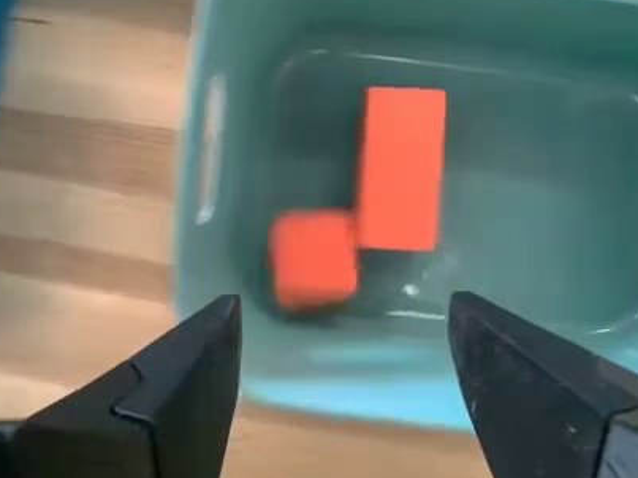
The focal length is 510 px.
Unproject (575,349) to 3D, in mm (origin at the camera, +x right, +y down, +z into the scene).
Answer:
(39, 17, 80)

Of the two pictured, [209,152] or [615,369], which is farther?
[209,152]

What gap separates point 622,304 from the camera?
0.787 ft

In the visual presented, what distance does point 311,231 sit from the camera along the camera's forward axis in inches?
7.62

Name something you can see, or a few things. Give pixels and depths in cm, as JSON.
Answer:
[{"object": "orange bar", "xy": [401, 165], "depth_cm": 19.4}, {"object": "orange cube", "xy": [312, 257], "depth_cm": 19.4}]

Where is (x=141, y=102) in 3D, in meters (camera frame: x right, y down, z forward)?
(-0.078, -0.060, 0.222)

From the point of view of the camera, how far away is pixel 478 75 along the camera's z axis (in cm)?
22.8

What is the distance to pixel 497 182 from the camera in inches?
9.22

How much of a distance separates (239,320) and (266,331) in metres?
0.11

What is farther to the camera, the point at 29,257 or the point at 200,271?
the point at 29,257

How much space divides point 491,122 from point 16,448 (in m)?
0.23

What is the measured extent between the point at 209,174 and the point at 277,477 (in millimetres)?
149

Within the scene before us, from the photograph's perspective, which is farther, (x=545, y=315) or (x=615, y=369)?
(x=545, y=315)

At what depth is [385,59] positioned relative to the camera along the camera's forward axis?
224 millimetres

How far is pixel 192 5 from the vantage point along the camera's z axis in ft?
0.72

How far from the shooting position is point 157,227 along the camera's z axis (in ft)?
0.74

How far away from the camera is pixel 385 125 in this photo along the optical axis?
193 mm
